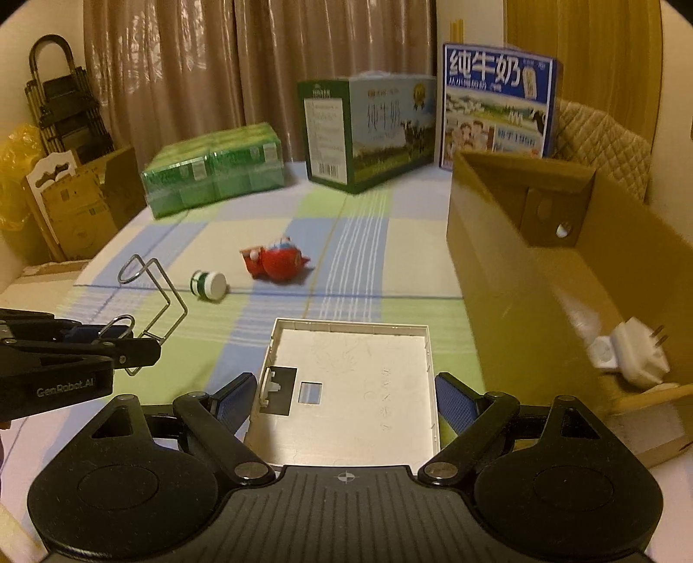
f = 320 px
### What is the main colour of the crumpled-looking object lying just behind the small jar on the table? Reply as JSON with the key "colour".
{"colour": "red"}

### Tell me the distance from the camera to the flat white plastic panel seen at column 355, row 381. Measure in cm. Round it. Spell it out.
Fifteen centimetres

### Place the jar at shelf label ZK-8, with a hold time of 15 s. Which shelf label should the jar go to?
The jar should go to shelf label ZK-8.

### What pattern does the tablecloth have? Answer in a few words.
Plaid of wide crossing bands

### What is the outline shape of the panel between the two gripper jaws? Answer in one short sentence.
The panel is roughly rectangular.

